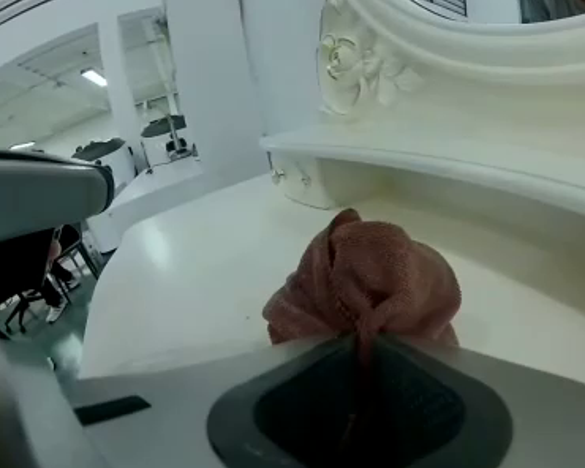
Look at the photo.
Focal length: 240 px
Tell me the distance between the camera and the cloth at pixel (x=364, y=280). Roughly 0.105 m from the viewpoint.
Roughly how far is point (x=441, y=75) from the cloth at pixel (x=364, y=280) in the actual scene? About 0.219 m.
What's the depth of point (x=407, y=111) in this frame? Depth: 0.234 m.
